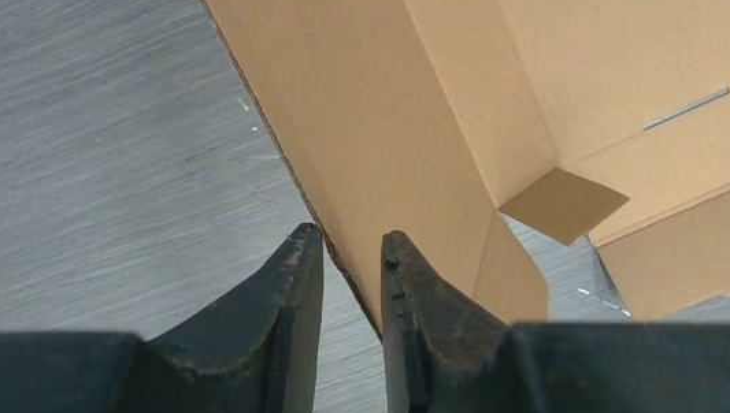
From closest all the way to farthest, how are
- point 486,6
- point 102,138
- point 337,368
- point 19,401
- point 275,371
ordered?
1. point 19,401
2. point 275,371
3. point 486,6
4. point 102,138
5. point 337,368

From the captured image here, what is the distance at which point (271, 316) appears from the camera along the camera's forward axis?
0.282ft

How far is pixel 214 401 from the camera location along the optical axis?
5.0 centimetres

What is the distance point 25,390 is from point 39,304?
455 millimetres

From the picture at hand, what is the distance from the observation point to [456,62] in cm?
37.3

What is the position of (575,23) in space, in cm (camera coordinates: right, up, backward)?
(13.3, 11.6, -36.7)

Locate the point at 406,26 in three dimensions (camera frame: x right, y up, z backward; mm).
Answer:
(24, 107, -346)

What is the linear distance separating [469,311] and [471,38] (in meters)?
0.310

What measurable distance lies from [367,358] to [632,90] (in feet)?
0.860

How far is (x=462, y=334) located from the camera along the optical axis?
79 mm

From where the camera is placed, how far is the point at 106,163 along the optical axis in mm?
394

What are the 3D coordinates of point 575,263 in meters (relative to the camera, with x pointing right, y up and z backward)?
(0.149, -0.039, -0.422)

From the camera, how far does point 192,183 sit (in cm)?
39.9

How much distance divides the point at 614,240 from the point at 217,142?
0.281 metres

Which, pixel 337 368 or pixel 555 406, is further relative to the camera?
pixel 337 368

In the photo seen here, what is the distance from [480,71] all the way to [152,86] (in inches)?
8.34

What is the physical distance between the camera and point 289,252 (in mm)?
119

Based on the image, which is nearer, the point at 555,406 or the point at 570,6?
the point at 555,406

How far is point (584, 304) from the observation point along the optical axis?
43.2 cm

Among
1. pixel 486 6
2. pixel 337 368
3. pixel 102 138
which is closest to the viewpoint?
pixel 486 6

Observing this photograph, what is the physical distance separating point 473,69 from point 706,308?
9.78 inches

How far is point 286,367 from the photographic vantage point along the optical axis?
0.079 m

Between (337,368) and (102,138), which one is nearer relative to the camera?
(102,138)
